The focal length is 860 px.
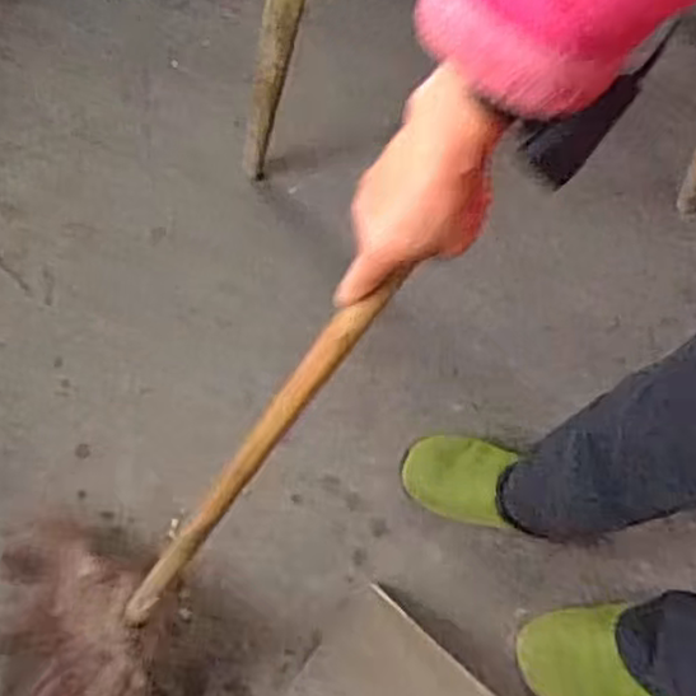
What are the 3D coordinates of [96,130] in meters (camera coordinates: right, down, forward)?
(-0.448, -0.387, 1.459)

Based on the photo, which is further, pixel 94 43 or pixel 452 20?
pixel 94 43

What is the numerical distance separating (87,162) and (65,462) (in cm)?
51.9

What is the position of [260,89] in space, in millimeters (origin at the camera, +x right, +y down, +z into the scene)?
(-128, -379, 1211)

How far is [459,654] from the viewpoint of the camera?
3.929 feet

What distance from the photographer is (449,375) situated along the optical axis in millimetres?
1337

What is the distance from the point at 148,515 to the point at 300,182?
58.6 cm

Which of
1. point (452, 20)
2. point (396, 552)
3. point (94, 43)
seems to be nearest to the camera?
point (452, 20)

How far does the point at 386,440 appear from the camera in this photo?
1289mm

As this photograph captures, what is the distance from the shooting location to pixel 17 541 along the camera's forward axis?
3.905 feet

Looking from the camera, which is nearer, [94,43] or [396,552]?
[396,552]

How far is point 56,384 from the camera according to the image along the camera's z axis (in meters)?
1.298

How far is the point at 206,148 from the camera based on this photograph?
4.795ft

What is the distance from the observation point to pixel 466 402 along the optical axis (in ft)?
4.321

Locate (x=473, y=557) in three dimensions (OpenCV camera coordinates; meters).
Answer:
(0.166, 0.275, 1.257)

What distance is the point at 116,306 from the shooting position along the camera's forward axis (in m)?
1.344

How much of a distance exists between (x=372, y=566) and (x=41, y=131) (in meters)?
0.899

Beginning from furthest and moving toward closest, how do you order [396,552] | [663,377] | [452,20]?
[396,552] > [663,377] > [452,20]

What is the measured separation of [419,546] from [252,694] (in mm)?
286

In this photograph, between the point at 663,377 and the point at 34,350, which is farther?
the point at 34,350

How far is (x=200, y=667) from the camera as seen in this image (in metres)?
1.168

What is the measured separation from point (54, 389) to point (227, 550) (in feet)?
1.163

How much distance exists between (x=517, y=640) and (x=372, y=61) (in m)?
0.884
